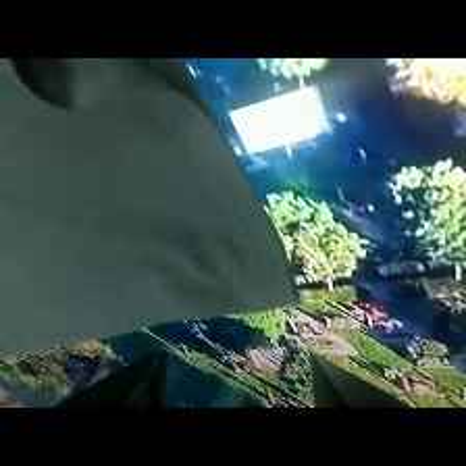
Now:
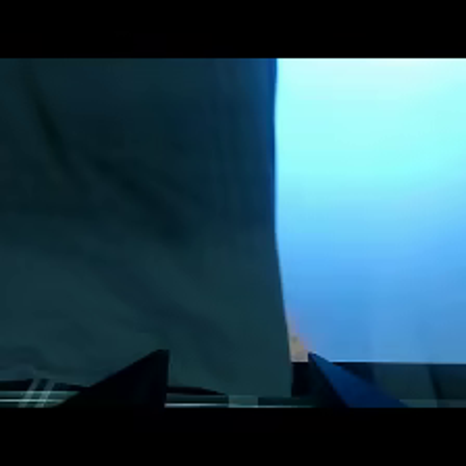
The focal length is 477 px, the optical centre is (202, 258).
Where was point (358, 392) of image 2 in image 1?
on the gripper
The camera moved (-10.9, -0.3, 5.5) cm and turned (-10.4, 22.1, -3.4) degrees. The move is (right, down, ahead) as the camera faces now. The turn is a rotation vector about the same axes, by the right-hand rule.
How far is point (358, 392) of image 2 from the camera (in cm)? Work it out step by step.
In image 1: it moves with the camera, so can't triangulate
Depth by eye ≈ 12.6 cm
